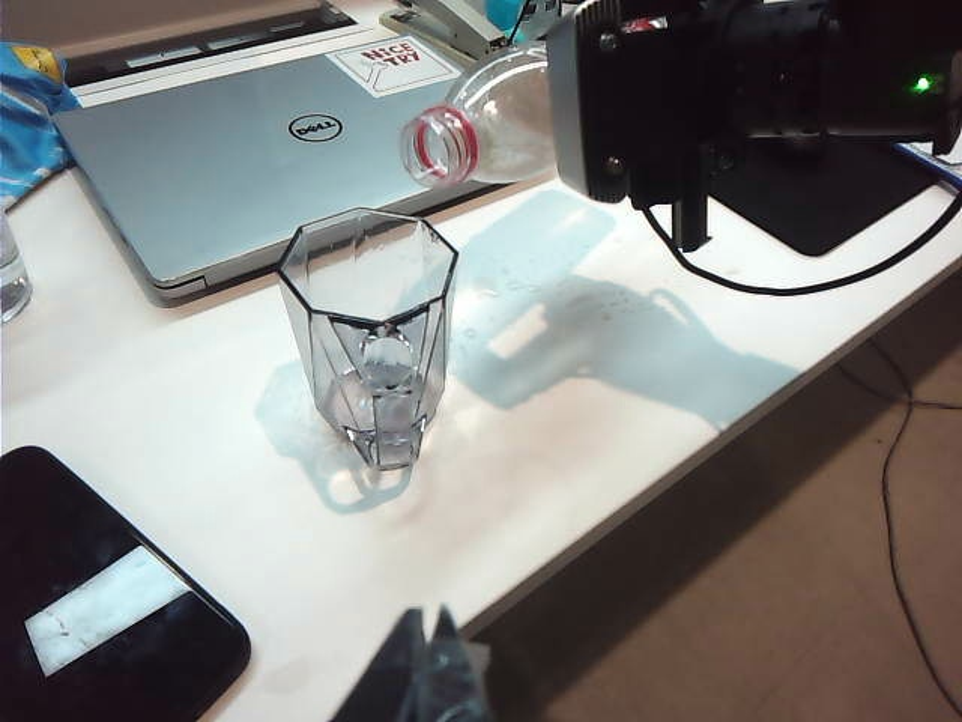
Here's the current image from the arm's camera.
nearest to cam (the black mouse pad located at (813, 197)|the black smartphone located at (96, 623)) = the black smartphone
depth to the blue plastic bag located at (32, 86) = 506 millimeters
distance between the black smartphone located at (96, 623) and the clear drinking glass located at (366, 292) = 189 millimeters
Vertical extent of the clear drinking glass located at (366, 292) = 103 millimeters
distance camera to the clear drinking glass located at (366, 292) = 356 millimeters
